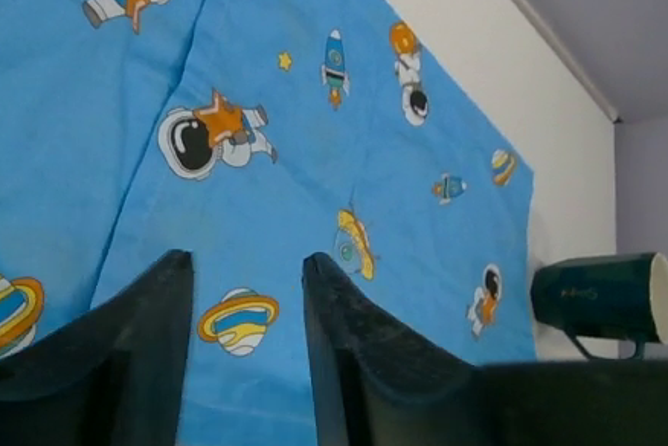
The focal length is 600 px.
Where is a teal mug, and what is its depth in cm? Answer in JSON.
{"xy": [621, 298], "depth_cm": 53.4}
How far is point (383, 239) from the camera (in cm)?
43.4
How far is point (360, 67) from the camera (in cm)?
43.8
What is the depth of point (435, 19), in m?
0.527
